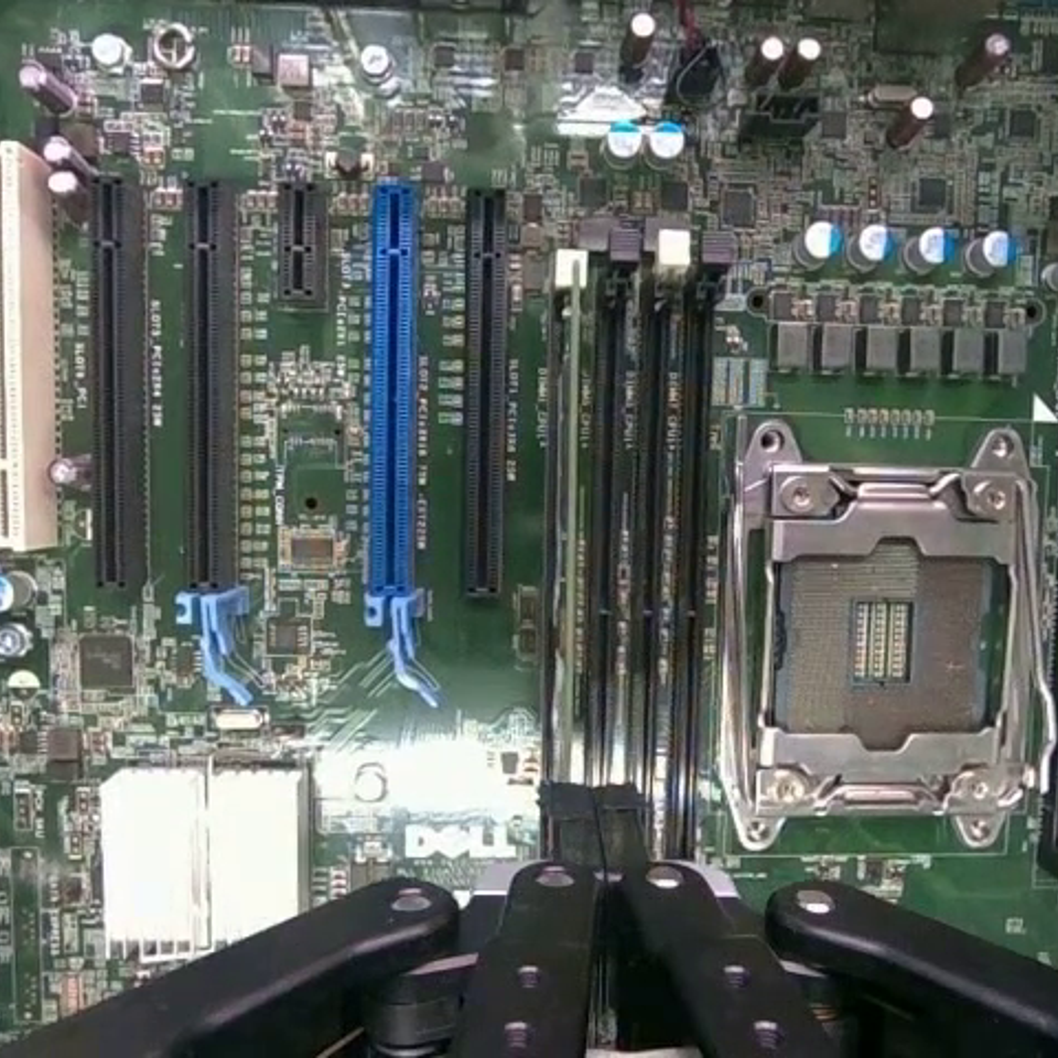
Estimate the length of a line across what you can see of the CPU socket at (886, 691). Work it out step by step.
Physical size ≈ 8.3 cm
Edges: (884, 815), (892, 469)
Size in the image = sqrt((892 - 884)^2 + (815 - 469)^2) = 346 px
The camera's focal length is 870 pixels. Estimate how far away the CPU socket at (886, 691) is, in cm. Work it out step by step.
Depth = focal length * physical size / size in the image = 870 * 8.3 / 346 = 20.9 cm
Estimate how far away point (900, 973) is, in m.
0.089
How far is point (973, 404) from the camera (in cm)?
20.8
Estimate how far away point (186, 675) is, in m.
0.204
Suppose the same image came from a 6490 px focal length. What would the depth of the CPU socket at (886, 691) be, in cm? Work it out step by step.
Depth = focal length * physical size / size in the image = 6490 * 8.3 / 346 = 155.7 cm
